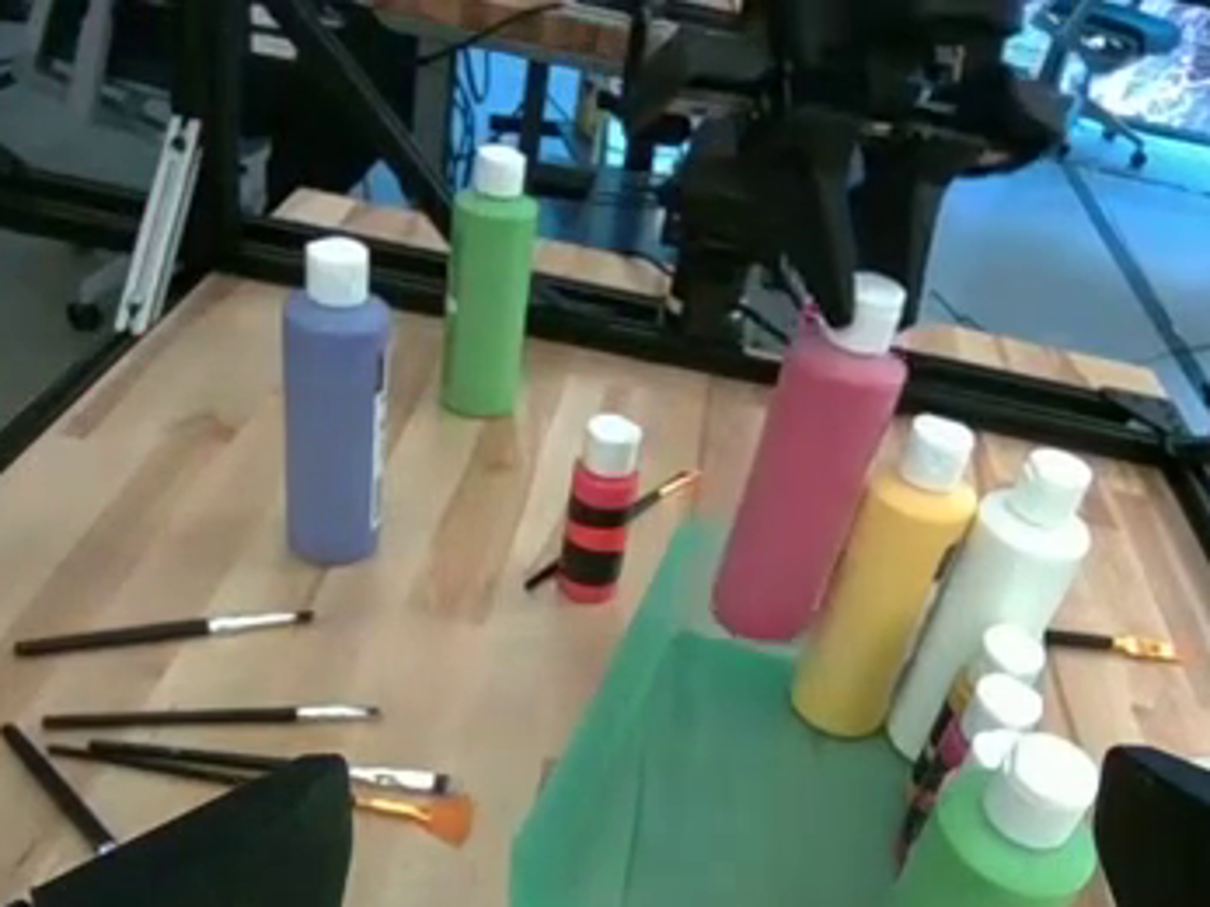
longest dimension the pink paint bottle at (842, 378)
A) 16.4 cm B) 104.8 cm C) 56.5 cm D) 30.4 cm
A)
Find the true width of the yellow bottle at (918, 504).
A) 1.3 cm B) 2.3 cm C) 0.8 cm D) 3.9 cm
D)
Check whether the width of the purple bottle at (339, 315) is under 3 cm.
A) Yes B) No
B)
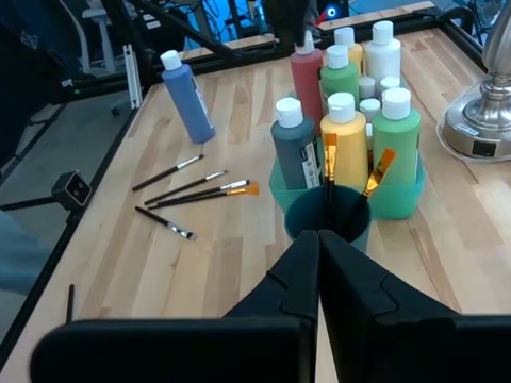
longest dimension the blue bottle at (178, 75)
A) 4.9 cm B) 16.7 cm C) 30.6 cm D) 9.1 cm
B)
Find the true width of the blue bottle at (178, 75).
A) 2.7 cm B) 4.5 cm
B)
